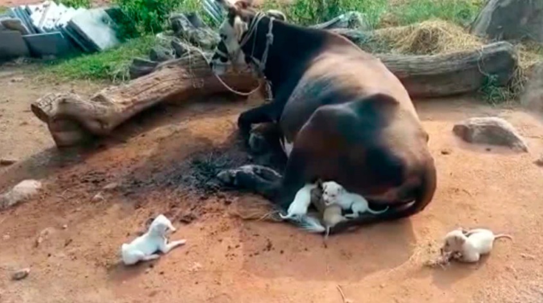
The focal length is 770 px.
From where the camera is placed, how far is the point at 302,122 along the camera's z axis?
18.2 ft

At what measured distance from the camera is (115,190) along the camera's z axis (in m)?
5.54

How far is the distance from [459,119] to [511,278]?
2.48 m

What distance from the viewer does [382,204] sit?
4.86m

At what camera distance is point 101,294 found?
14.4 feet

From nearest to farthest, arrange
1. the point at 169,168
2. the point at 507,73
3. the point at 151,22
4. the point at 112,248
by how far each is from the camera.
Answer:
the point at 112,248
the point at 169,168
the point at 507,73
the point at 151,22

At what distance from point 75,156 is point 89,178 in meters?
0.43

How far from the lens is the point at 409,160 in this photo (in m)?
4.70

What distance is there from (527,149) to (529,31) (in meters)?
2.81

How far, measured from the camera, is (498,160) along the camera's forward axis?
579 centimetres

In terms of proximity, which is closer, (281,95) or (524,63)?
(281,95)

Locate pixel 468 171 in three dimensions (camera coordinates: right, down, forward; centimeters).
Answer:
(144, 15, 564)

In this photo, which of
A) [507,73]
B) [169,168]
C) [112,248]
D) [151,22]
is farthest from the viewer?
[151,22]

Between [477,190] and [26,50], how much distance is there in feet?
19.2

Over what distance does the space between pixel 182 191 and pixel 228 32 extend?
5.17 feet

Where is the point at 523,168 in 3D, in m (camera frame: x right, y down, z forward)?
(1.85, 0.13, 5.65)

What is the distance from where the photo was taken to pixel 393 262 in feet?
14.9

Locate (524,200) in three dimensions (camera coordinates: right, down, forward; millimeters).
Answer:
(1717, 332, 5227)

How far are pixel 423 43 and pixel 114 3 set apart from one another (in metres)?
4.68

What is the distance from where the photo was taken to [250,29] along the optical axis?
6348mm

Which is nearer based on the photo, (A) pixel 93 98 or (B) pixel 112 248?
(B) pixel 112 248

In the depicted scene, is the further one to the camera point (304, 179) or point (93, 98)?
point (93, 98)

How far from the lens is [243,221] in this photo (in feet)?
16.5
